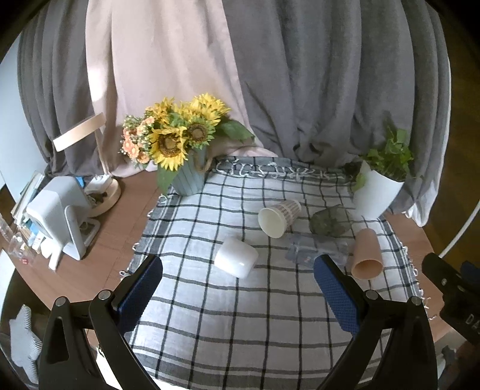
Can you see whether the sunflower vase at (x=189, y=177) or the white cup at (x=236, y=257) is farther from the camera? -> Looks like the sunflower vase.
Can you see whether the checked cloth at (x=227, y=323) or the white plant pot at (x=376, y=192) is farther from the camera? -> Looks like the white plant pot.
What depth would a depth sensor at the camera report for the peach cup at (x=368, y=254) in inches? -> Approximately 11.6 inches.
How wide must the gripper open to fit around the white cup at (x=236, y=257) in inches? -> I'd estimate 2.7 inches.
